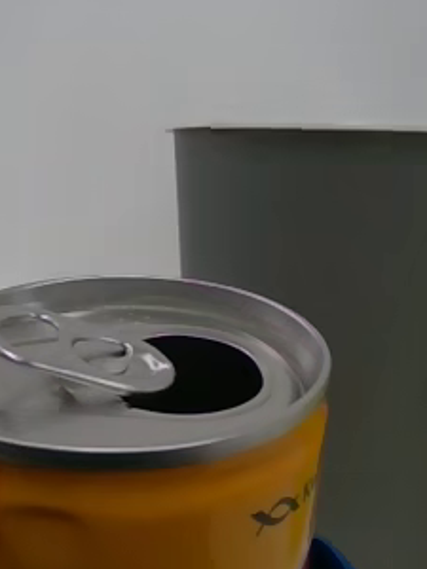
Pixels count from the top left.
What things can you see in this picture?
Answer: a drink can, a dark gray container, a pale wall, a bit of something blue
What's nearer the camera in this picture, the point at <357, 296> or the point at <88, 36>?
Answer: point at <357, 296>
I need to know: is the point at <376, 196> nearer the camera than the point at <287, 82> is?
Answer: yes
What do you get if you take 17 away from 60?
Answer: Taking 17 away from 60 leaves 43.
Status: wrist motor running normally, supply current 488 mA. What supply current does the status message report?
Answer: The status message reports a supply current of 488 mA.
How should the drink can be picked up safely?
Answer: Grip it gently around its sides and keep it upright, so it isn't crushed and anything left inside doesn't spill.
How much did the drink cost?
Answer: I can't tell the price of the drink from this photo.
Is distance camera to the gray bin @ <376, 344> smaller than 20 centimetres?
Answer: no
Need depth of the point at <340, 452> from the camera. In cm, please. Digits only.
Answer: 35.0
